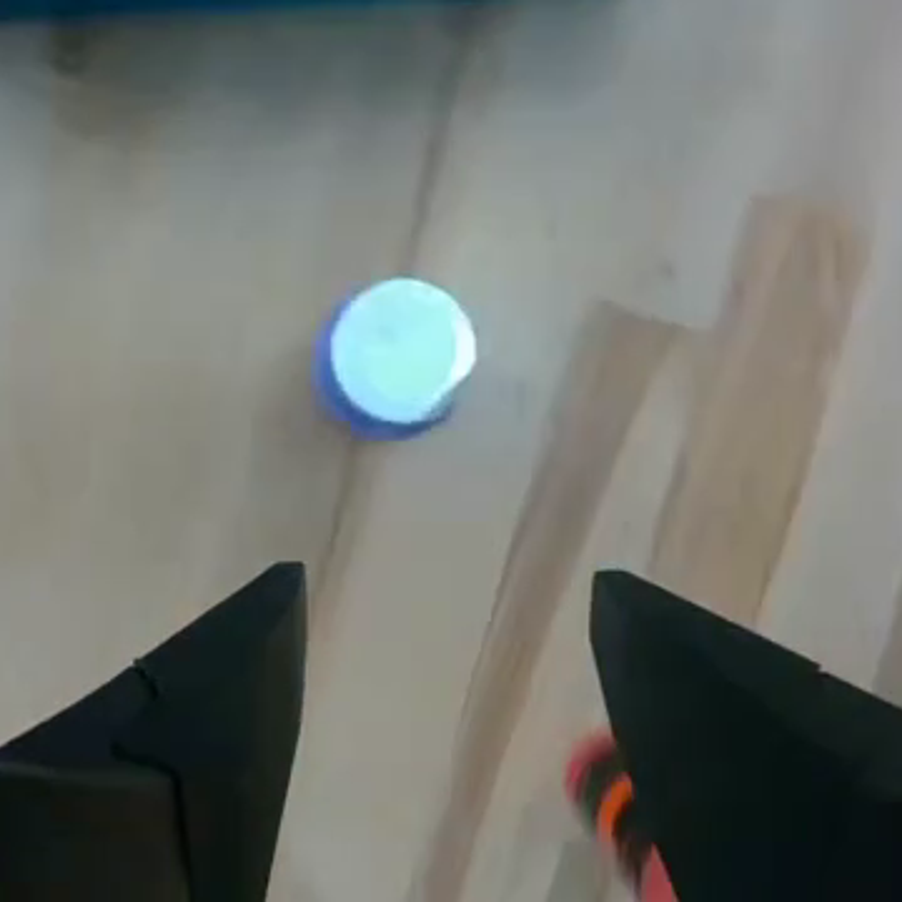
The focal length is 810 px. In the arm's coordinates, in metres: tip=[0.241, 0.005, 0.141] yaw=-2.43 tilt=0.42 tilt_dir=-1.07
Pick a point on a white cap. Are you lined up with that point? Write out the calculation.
White cap: at (402, 357)
Spot straight below the gripper: (370, 551)
Offset right in the image ≈ -0.002 m
Offset up in the image ≈ 0.040 m
Image right, in the arm's axes = (cos(yaw), sin(yaw)) = (cos(-2.43), sin(-2.43)) = (-0.757, -0.653)
Image up, in the arm's axes = (-sin(yaw), cos(yaw)) = (0.653, -0.757)
Move = offset right × image right + offset up × image up = -0.002 × (-0.757, -0.653) + 0.040 × (0.653, -0.757) = (0.028, -0.029) m
Target = tip + move = (0.241, 0.005) + (0.028, -0.029) = (0.269, -0.024) m
Length of the move = √(0.028² + (-0.029)²) = 0.040 m
Lined up (within 0.02 m)? 0.040 ≥ 0.02, so no
